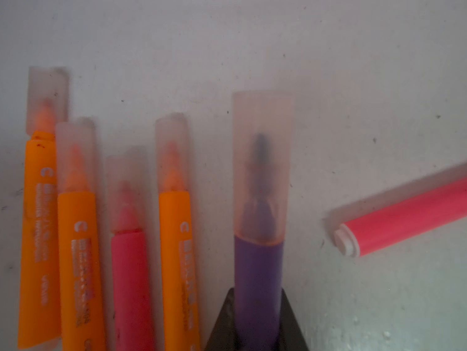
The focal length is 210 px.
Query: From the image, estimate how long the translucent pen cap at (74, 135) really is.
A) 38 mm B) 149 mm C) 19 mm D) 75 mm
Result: A
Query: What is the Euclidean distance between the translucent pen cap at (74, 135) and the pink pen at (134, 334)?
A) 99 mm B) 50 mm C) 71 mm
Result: A
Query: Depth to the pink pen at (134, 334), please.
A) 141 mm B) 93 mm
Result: B
